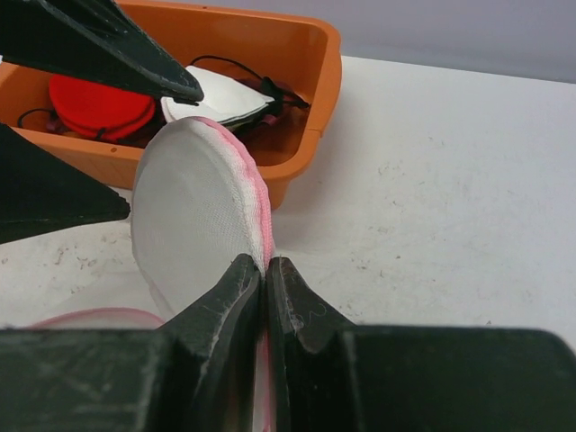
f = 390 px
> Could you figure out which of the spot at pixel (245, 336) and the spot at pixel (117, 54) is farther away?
the spot at pixel (117, 54)
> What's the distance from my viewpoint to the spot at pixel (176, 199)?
roughly 7.5 inches
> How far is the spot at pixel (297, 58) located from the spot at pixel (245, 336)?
roughly 19.7 inches
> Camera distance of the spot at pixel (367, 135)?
roughly 21.2 inches
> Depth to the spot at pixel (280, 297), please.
roughly 4.0 inches
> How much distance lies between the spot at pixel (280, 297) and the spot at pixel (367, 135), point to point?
roughly 18.5 inches
